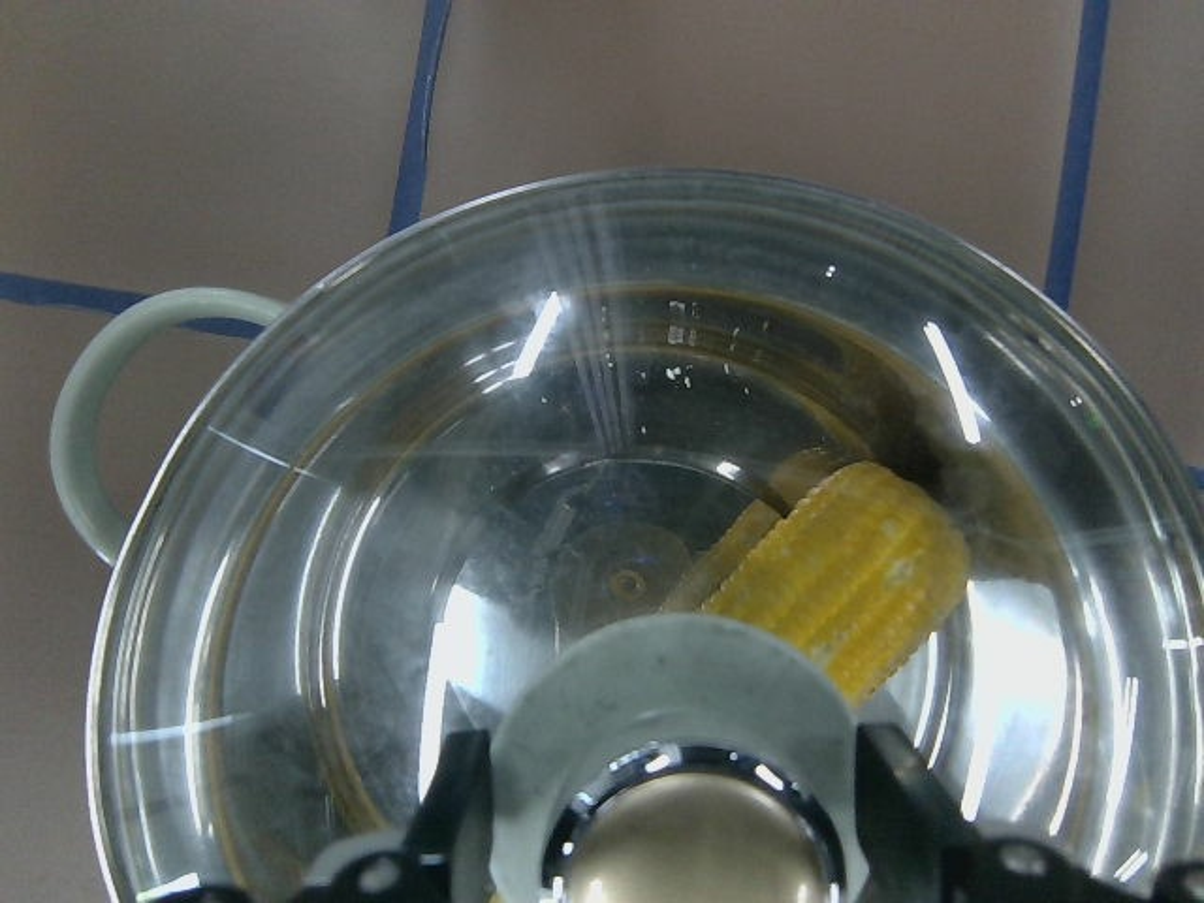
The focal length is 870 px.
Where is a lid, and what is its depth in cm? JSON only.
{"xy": [478, 452], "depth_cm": 26.1}
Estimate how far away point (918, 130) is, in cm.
32.1
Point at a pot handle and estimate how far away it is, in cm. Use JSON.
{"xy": [89, 508], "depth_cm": 19.6}
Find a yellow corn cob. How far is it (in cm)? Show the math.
Location: (862, 572)
Edges: (780, 521), (919, 643)
Apparent size = √((919 − 780)² + (643 − 521)²) = 185 px
True size ≈ 4.9 cm
Distance from the camera = focal length × true size ÷ apparent size = 870 × 4.9 ÷ 185 = 23.0 cm
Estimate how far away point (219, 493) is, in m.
0.189
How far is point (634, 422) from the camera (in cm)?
27.4
